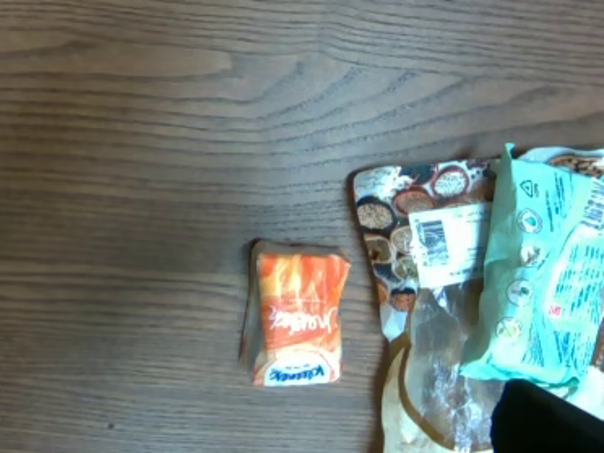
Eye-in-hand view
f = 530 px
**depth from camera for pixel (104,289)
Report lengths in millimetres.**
288 millimeters

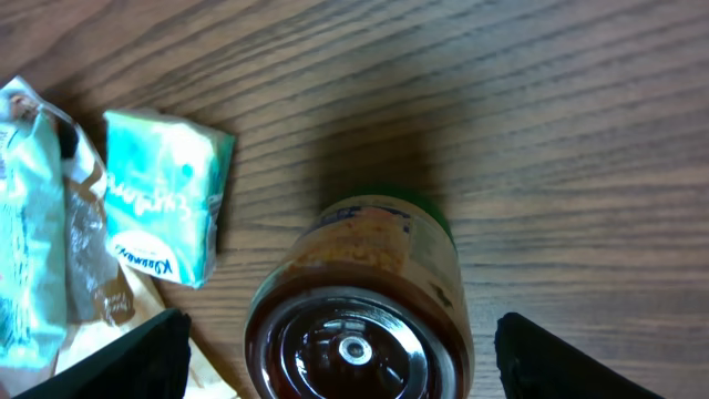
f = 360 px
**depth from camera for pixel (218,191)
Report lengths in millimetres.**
164 millimeters

